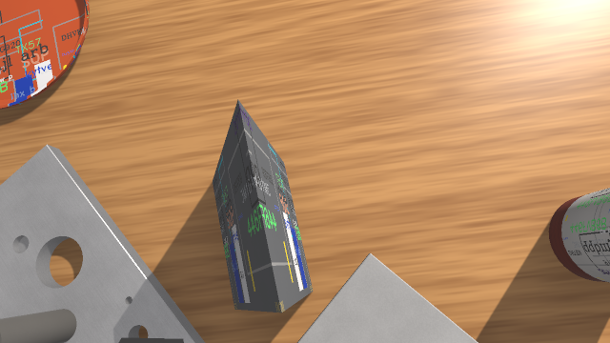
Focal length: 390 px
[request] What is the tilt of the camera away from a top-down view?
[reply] approximately 15 deg
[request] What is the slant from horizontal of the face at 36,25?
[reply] approximately 0 deg
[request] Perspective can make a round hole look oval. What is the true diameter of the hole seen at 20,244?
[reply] approximately 0.5 in
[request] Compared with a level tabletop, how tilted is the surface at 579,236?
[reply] approximately 90 deg
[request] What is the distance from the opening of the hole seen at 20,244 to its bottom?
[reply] approximately 0.2 in
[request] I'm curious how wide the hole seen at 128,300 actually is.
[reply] approximately 0.2 in
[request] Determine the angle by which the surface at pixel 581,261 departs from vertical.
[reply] approximately 0 deg
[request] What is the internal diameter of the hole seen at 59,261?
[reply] approximately 1.3 in
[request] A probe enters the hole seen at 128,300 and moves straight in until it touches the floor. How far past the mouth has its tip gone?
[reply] approximately 0.2 in
